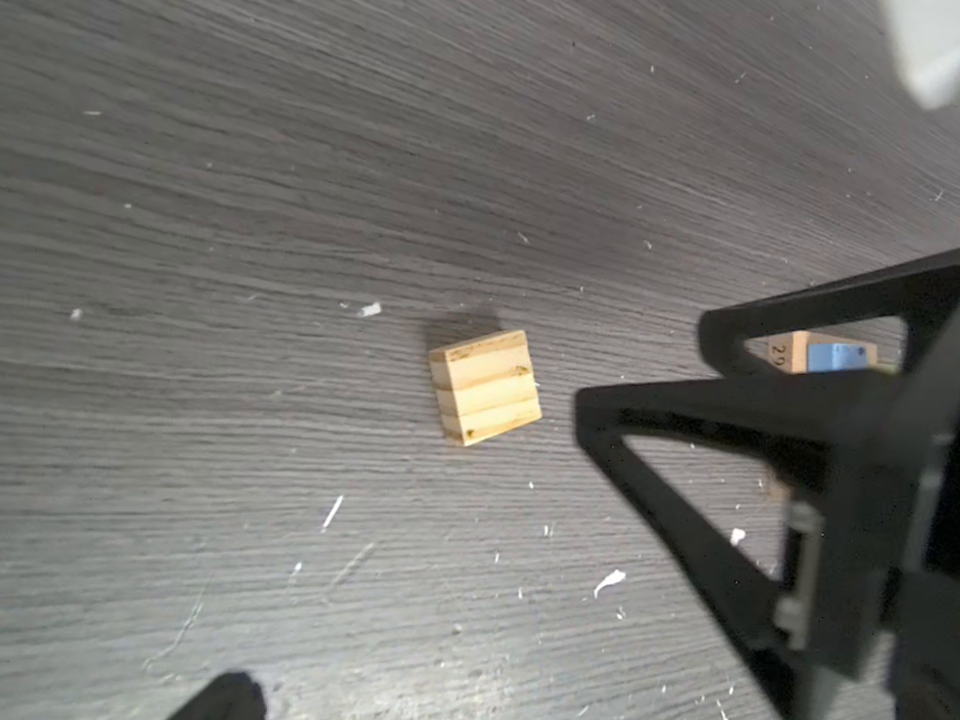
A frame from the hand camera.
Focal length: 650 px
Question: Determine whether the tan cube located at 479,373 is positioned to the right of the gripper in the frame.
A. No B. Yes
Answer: A

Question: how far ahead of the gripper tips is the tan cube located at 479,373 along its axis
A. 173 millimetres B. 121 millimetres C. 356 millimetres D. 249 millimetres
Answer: B

